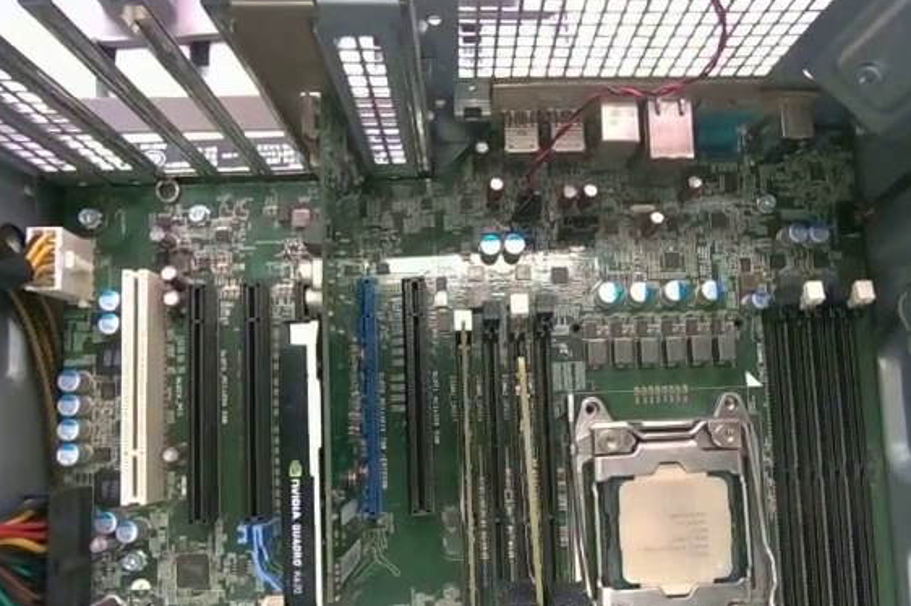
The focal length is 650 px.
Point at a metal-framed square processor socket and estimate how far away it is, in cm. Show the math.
Pixel: (671, 546)
Edges: (572, 529), (763, 523)
Size in the image = √((763 − 572)² + (529 − 523)²) = 191 px
Physical size ≈ 7.5 cm
Depth = focal length × physical size ÷ size in the image = 650 × 7.5 ÷ 191 = 25.5 cm
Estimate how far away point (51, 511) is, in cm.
21.6
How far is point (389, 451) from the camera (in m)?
0.248
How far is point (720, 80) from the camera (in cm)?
23.1
